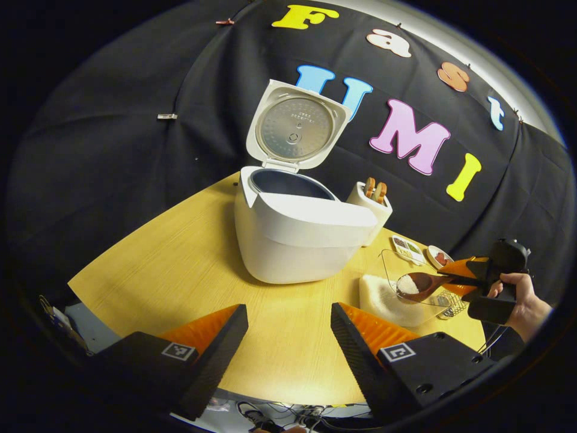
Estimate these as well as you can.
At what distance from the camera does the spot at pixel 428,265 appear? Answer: 617 mm
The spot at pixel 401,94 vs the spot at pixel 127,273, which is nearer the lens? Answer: The spot at pixel 127,273
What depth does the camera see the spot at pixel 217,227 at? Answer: 457 mm
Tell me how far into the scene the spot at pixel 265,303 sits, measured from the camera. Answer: 311 mm
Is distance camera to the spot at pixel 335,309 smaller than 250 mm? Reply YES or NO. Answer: YES
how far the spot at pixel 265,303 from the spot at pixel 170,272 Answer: 187 mm
